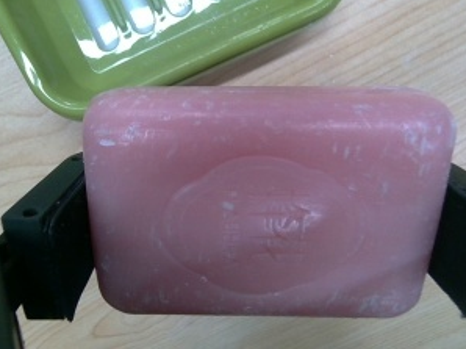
### The green dish seen at (210,27) or the pink soap bar seen at (268,188), which one's closer?
pink soap bar

### What is the maximum extent of the pink soap bar seen at (268,188)? Report lengths in mm. Leave out the unit.
72

